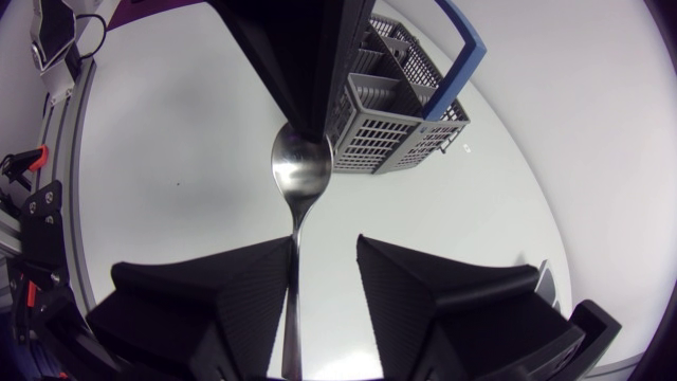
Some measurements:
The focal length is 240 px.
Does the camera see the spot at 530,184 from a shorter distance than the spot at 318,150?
no

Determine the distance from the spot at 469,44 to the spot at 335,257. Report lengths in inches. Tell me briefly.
The spot at 469,44 and the spot at 335,257 sit about 9 inches from each other.

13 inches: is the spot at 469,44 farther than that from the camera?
no

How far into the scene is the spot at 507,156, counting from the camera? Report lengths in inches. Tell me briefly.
In camera coordinates, the spot at 507,156 has a depth of 18 inches.

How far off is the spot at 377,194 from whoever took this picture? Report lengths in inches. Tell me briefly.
The spot at 377,194 has a depth from the camera of 12 inches.

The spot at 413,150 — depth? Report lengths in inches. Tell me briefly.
The estimated depth of the spot at 413,150 from the camera is 11 inches.

